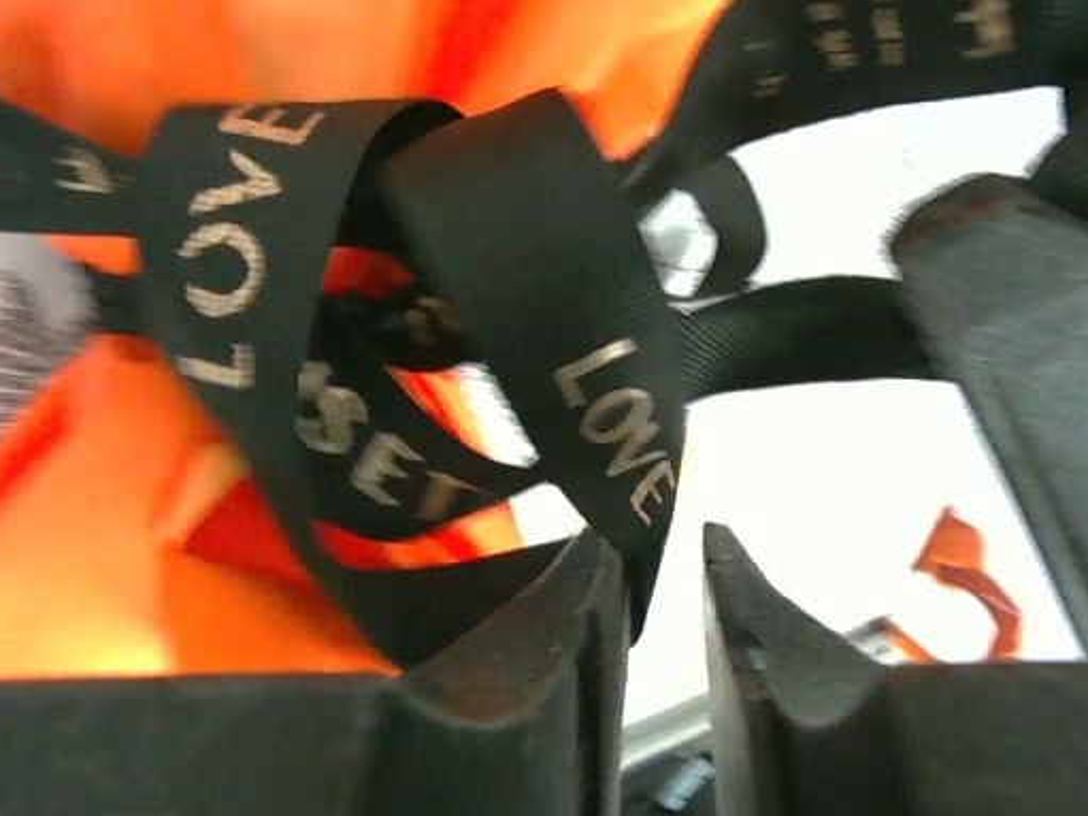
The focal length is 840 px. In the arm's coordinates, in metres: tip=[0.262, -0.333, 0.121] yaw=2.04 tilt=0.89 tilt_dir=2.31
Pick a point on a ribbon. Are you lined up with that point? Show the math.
Ribbon: at (516, 216)
Spot straight below the gripper: (340, 334)
Error right in the image ~ -0.021 m, ignoring height (the point only appears right of the landing spot because of the viewpoint)
Error up in the image ~ 0.067 m
Image right, in the arm's axes = (cos(yaw), sin(yaw)) = (cos(2.04), sin(2.04)) = (-0.452, 0.892)
Image up, in the arm's axes = (-sin(yaw), cos(yaw)) = (-0.892, -0.452)
Move = error right * image right + error up * image up = -0.021 * (-0.452, 0.892) + 0.067 * (-0.892, -0.452) = (-0.050, -0.049) m
Goal = tip + move = (0.262, -0.333) + (-0.050, -0.049) = (0.212, -0.382) m
Length of the move = sqrt((-0.050)**2 + (-0.049)**2) = 0.070 m
Lined up (within 0.02 m)? 0.070 >= 0.02, so no
